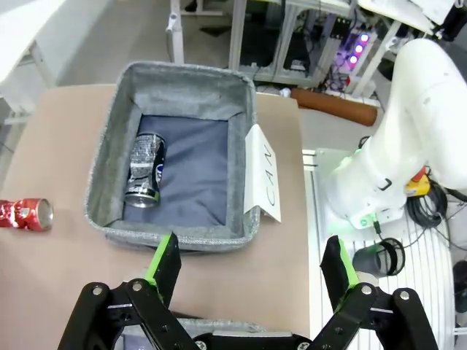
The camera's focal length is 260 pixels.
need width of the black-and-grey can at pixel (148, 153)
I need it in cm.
Around 5.0cm.
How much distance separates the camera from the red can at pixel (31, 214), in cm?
Around 34.4cm.
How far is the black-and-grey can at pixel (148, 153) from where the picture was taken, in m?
Around 0.386m.
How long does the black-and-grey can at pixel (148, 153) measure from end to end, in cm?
Around 11.8cm.
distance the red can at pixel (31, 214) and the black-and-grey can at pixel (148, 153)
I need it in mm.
Around 230mm.
